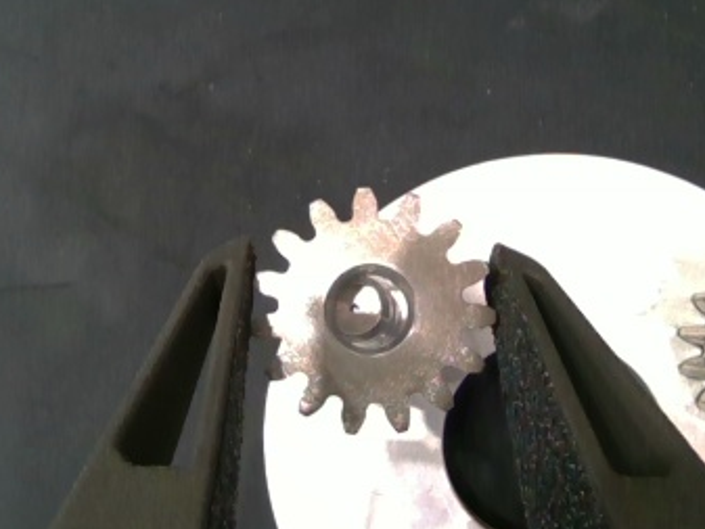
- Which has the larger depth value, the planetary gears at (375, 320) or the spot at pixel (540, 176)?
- The spot at pixel (540, 176).
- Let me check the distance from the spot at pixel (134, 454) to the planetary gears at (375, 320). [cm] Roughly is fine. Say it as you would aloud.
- Five centimetres.
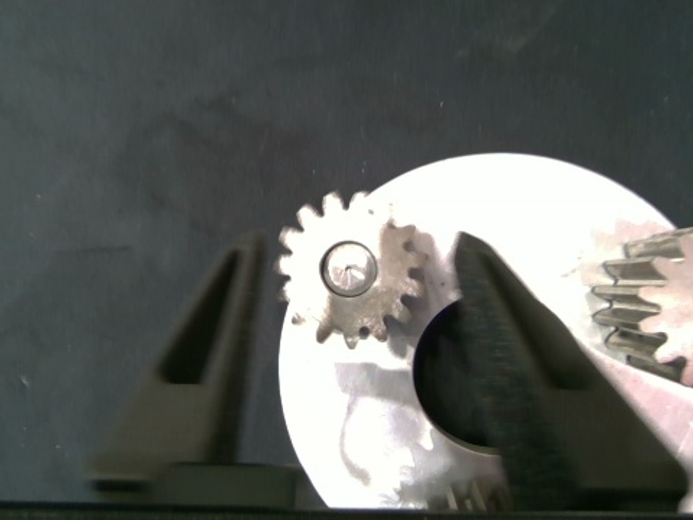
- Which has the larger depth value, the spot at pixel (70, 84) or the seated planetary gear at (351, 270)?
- The spot at pixel (70, 84).
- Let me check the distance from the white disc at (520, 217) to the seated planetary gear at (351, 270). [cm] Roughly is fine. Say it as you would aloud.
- Six centimetres.
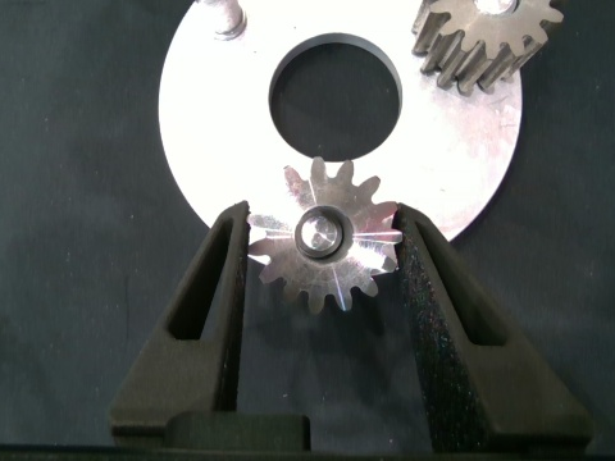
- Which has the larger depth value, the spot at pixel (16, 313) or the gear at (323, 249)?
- The spot at pixel (16, 313).
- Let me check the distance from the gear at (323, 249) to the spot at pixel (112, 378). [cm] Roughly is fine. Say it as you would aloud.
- Ten centimetres.
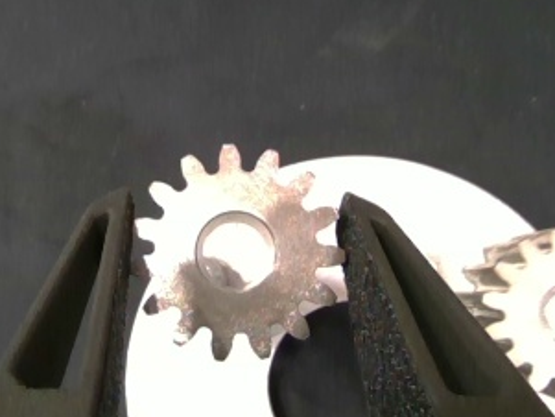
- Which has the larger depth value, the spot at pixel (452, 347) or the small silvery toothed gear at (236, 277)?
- The small silvery toothed gear at (236, 277).
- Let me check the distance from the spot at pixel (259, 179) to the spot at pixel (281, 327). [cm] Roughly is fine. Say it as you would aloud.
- Three centimetres.
